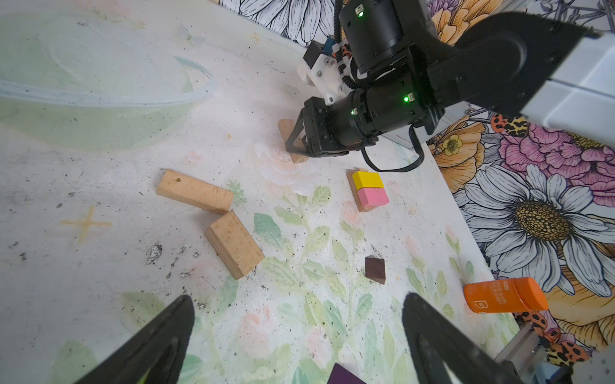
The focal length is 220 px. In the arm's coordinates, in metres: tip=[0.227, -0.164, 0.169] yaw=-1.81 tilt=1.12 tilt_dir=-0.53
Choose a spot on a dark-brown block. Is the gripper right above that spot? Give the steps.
Dark-brown block: pixel (374, 264)
Spot straight below the gripper: (213, 325)
Error right in the picture ≈ 0.226 m
Error up in the picture ≈ 0.077 m
Picture right, in the arm's axes = (cos(yaw), sin(yaw)) = (cos(-1.81), sin(-1.81)) = (-0.237, -0.972)
Picture up, in the arm's axes = (-sin(yaw), cos(yaw)) = (0.972, -0.237)
Move = error right · picture right + error up · picture up = 0.226 · (-0.237, -0.972) + 0.077 · (0.972, -0.237) = (0.021, -0.238) m
New position = tip + move = (0.227, -0.164) + (0.021, -0.238) = (0.248, -0.402) m
Distance to move = √(0.021² + (-0.238)²) = 0.239 m
Lined up (within 0.02 m)? 0.239 ≥ 0.02, so no
